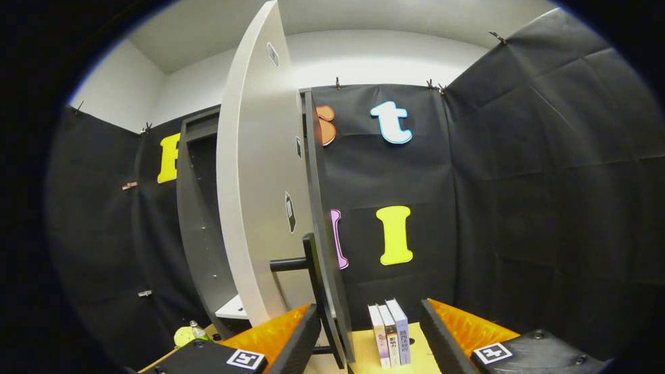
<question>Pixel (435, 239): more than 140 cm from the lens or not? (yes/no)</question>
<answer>no</answer>
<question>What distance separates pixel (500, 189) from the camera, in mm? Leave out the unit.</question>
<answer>709</answer>
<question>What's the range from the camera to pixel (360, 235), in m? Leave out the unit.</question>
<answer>1.068</answer>
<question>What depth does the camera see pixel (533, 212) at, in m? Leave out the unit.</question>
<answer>0.532</answer>
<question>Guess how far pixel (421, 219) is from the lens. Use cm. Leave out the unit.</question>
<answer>104.4</answer>
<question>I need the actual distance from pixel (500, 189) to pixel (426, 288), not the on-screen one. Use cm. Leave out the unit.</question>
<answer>72.5</answer>
